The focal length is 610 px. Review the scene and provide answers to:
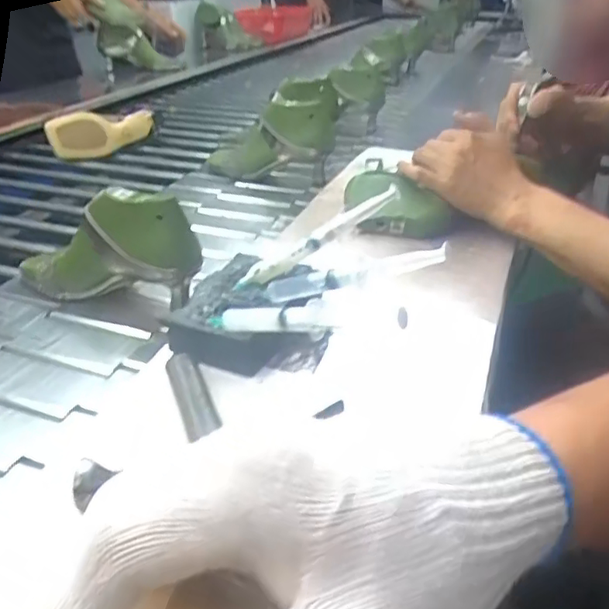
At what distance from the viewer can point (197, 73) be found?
1.91m

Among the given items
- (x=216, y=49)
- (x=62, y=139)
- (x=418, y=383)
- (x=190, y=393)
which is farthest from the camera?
(x=216, y=49)

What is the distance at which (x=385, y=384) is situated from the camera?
0.50 m

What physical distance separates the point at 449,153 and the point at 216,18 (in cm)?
182.6

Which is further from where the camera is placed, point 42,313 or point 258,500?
point 42,313

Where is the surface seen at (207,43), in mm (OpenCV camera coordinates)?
(-379, -1020, 2365)

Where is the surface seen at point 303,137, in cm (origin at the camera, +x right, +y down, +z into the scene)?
(-0.2, -27.6, 100.1)

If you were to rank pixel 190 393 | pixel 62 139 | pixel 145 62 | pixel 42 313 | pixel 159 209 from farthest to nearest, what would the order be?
1. pixel 145 62
2. pixel 62 139
3. pixel 42 313
4. pixel 159 209
5. pixel 190 393

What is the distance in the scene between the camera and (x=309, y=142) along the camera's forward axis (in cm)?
101.0

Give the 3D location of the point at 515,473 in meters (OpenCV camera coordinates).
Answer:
(0.070, 0.056, 0.201)

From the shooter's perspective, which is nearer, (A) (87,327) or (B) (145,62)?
(A) (87,327)

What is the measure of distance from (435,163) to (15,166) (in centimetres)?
80.1

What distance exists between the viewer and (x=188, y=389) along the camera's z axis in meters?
0.41

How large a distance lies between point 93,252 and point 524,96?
52.8 cm

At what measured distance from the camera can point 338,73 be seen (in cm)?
126.3

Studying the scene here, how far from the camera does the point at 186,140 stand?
1.34 metres

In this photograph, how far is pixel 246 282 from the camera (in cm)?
51.8

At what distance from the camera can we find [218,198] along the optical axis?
3.170 feet

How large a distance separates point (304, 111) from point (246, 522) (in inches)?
34.63

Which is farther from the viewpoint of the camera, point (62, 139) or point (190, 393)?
point (62, 139)

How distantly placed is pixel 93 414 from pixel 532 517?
15.99 inches

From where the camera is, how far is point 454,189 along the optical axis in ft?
2.17

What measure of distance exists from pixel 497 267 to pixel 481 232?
1.91 inches
